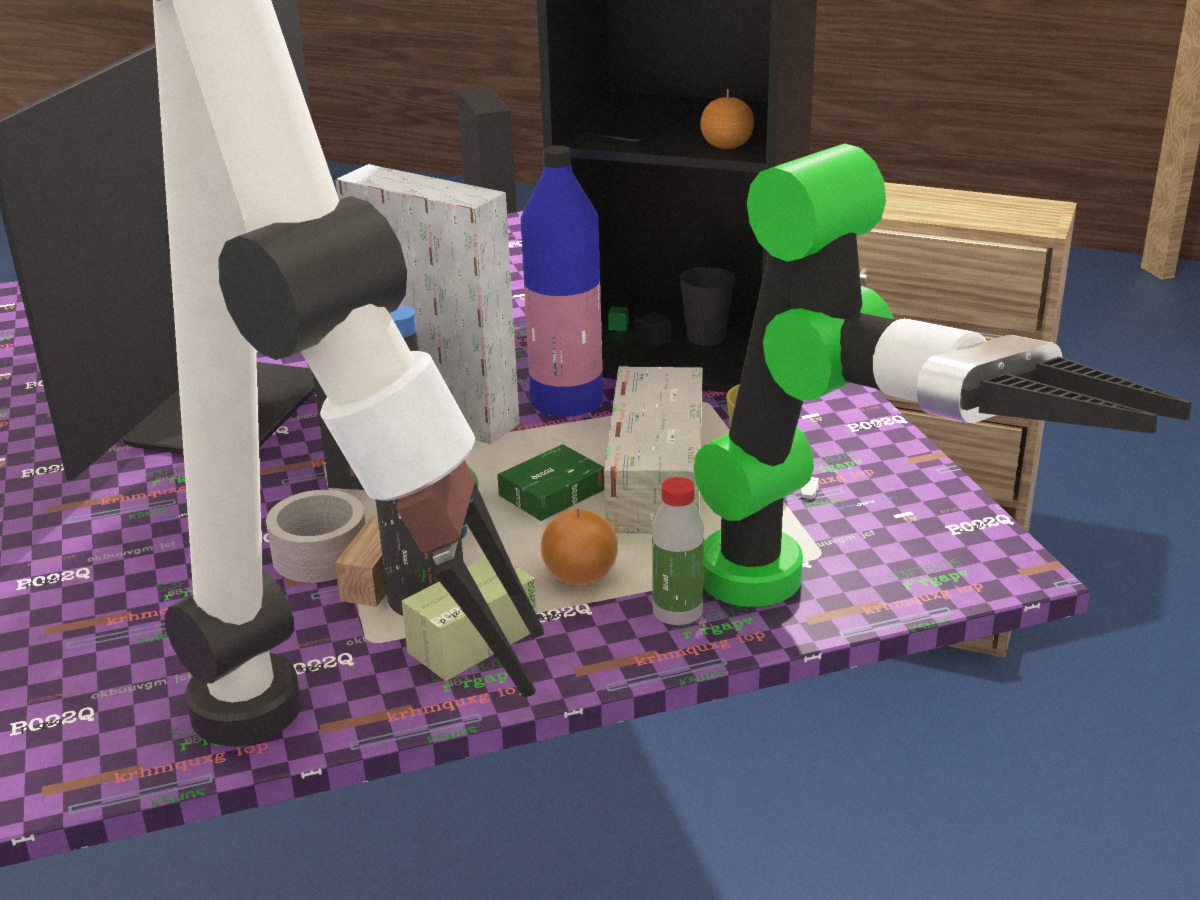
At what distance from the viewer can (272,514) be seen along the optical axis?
57.51 inches

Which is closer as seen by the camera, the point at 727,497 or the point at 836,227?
the point at 836,227

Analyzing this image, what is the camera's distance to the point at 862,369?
116.3 centimetres

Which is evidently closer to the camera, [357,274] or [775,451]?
[357,274]

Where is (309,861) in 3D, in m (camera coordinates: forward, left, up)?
(2.375, 0.473, -0.670)

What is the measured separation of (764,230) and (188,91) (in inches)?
18.83

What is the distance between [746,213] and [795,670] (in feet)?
2.460

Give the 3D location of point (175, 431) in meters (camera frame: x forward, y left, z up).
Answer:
(1.694, 0.493, 0.021)

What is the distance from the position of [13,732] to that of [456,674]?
383 mm

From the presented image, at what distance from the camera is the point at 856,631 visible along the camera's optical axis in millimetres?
1351

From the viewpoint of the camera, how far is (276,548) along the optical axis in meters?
1.437

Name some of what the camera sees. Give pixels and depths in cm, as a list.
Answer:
- bottle (562, 291): 164.1 cm
- cup (706, 303): 181.4 cm

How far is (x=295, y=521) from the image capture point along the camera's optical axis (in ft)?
4.896

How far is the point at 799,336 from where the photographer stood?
118.8 centimetres

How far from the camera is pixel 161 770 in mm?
1212

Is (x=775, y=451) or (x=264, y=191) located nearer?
(x=264, y=191)

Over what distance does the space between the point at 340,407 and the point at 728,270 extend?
1.156 meters

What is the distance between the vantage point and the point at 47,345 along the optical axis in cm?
140.8
